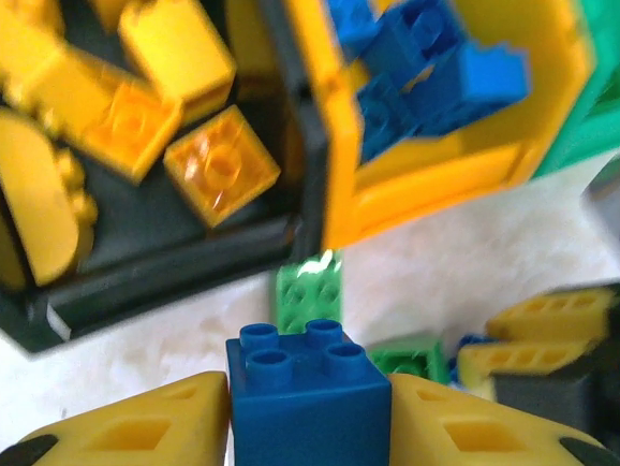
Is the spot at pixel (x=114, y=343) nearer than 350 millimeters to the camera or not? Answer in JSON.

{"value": true}

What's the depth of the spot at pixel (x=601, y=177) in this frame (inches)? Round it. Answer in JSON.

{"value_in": 5}

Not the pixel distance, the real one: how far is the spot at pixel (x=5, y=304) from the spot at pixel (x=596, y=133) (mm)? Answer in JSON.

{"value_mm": 276}

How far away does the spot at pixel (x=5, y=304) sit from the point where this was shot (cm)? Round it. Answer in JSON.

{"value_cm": 13}

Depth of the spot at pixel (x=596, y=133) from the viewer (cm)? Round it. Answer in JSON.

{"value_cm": 23}

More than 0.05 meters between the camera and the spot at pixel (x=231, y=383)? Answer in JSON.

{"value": true}

